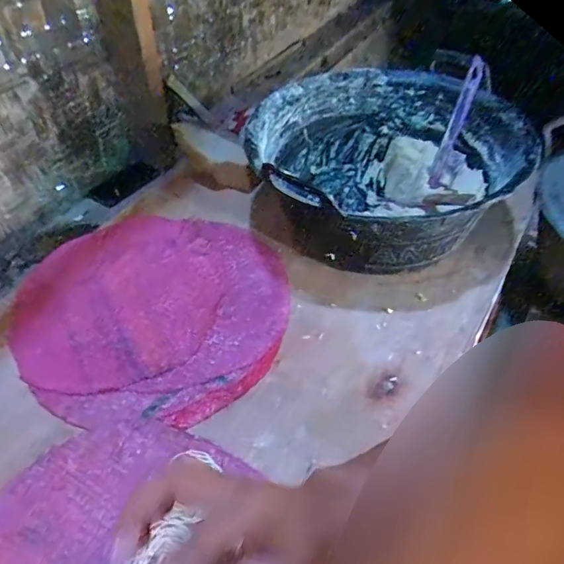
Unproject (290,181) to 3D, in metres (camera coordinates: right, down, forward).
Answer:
(0.010, -0.128, 0.594)

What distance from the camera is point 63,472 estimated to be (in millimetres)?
542

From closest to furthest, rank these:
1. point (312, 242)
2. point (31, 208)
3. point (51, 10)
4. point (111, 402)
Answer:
point (111, 402)
point (312, 242)
point (51, 10)
point (31, 208)

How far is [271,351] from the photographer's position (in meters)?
0.652

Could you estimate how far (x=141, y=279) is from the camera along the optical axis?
2.433 feet

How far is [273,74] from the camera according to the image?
1304 mm

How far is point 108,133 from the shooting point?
101.6 centimetres

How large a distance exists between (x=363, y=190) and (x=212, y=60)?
0.646 metres

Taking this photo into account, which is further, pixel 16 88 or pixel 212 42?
pixel 212 42

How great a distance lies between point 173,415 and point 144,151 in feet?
2.245

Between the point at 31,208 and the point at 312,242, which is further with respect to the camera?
the point at 31,208

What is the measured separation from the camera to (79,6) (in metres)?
0.866

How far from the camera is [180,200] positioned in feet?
3.275

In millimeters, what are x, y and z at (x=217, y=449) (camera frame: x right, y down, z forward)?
(-77, 200, 561)

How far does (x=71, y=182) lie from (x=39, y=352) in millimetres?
472

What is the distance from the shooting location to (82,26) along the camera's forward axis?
0.885 metres

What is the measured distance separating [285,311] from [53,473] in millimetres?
356

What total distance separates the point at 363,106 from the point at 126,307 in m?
0.532

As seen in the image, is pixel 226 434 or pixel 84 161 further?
pixel 84 161

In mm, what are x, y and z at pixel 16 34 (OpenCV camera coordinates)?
(-456, -425, 806)

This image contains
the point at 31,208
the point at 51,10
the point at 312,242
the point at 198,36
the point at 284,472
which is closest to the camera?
the point at 284,472

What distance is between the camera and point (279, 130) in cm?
79.3

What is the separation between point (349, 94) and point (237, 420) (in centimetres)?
58.2
